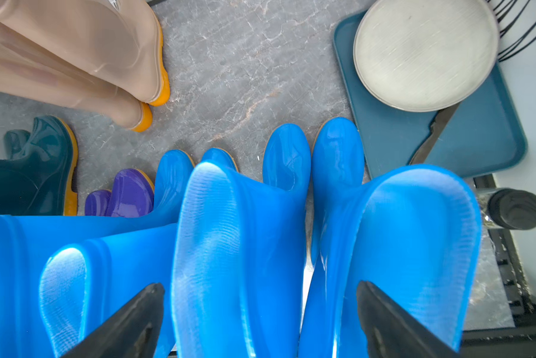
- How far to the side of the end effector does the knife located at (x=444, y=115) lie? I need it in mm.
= 301 to the right
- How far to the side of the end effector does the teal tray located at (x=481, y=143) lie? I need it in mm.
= 350 to the right
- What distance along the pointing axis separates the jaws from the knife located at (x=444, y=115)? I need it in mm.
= 278
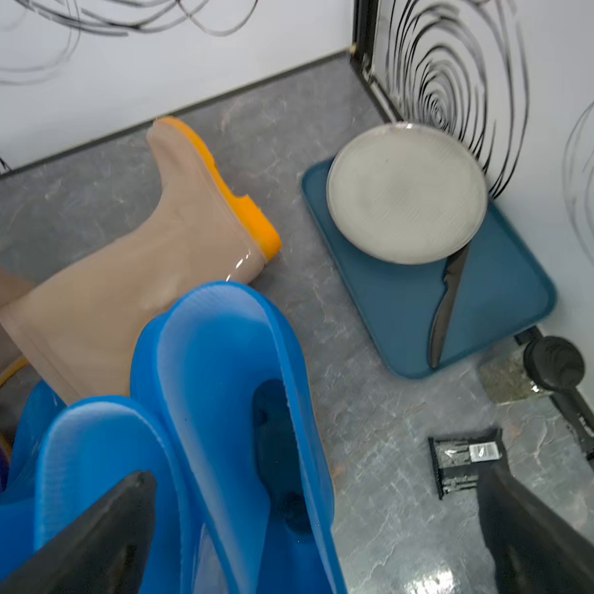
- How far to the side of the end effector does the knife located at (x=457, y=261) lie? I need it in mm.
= 174 to the right
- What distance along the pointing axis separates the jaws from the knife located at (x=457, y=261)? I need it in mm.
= 331
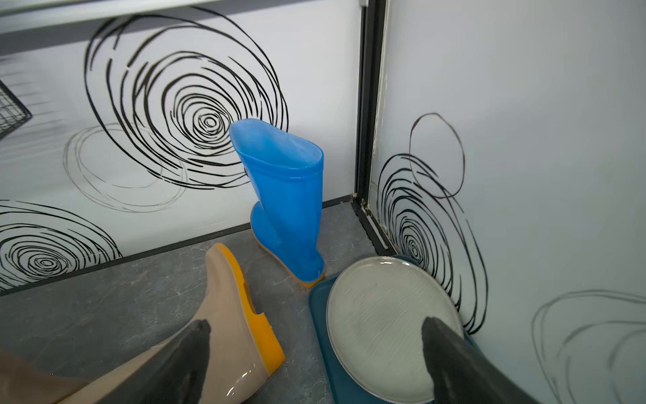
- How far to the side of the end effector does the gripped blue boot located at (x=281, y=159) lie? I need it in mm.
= 42 to the left
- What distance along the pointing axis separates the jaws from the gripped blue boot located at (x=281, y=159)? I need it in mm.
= 188
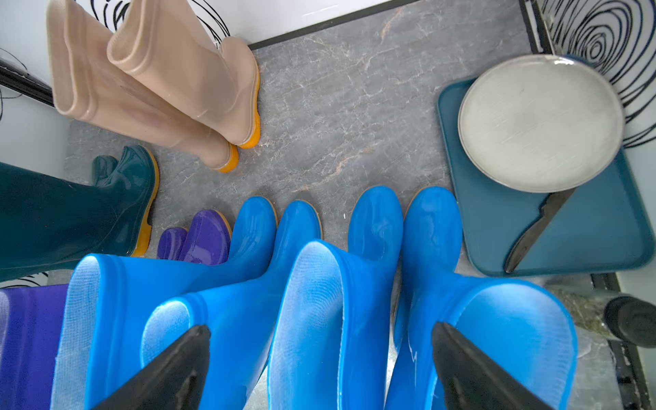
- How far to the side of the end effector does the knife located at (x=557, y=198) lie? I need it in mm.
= 348 to the right
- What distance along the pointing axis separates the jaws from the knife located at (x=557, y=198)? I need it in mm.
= 248
